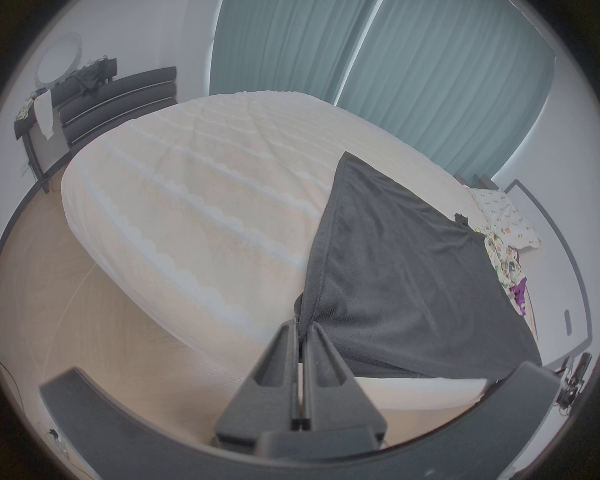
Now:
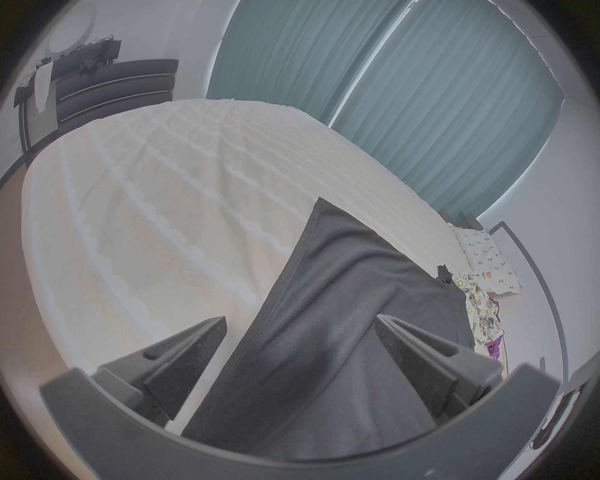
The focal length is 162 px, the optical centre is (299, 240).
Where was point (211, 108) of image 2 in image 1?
[231, 101]
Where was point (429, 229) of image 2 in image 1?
[443, 186]
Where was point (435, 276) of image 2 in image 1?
[452, 219]
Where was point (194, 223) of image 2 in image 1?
[261, 172]
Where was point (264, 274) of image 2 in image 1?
[319, 200]
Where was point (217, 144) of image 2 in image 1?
[252, 125]
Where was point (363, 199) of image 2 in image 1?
[378, 159]
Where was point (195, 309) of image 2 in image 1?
[278, 219]
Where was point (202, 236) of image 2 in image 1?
[269, 179]
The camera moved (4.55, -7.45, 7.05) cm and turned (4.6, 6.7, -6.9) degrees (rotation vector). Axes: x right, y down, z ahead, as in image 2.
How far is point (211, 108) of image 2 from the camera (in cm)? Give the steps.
Match in image 1: (231, 101)
Lens distortion: too large to triangulate
Estimated depth ≈ 39.9 cm
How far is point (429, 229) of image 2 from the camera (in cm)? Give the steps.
Match in image 1: (443, 186)
Lens distortion: too large to triangulate
Estimated depth ≈ 63.9 cm
